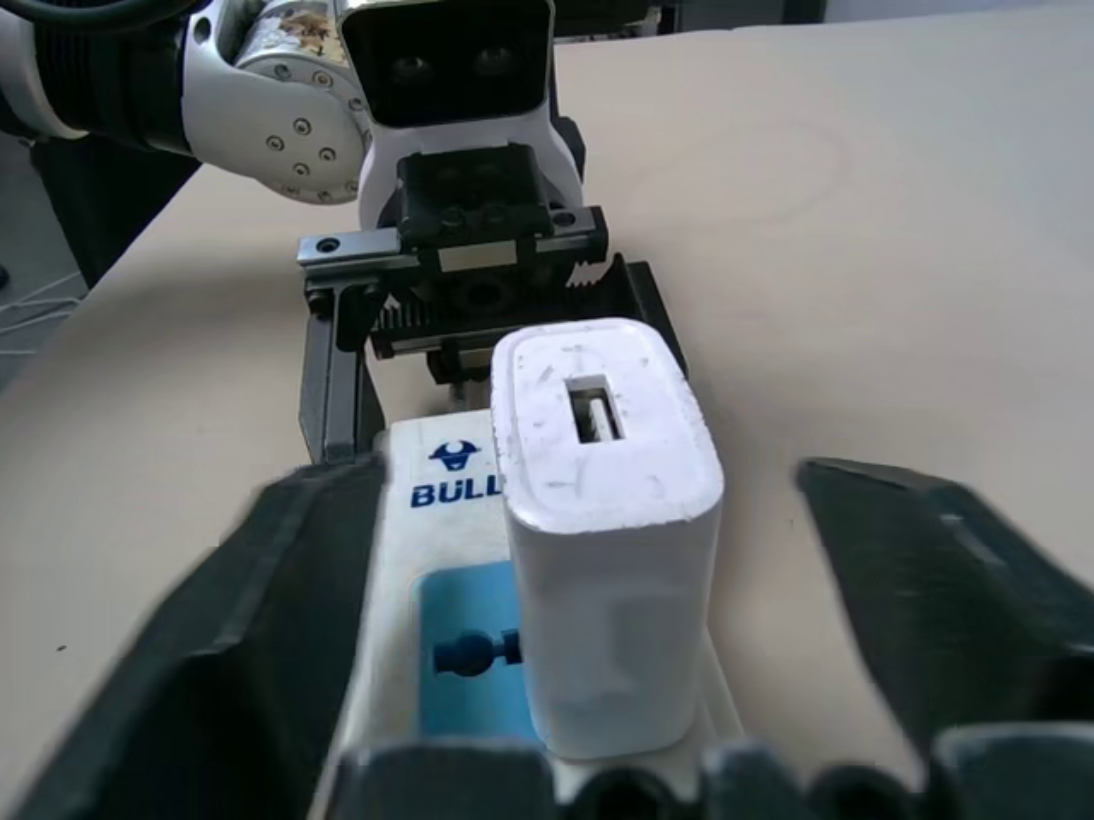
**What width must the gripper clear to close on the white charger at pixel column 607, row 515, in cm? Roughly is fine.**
2 cm, roughly.

